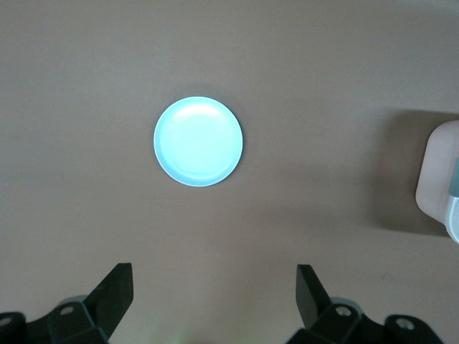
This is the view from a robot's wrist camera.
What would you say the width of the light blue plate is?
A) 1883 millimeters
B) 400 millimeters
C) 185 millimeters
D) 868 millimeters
C
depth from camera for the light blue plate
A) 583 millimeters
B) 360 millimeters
A
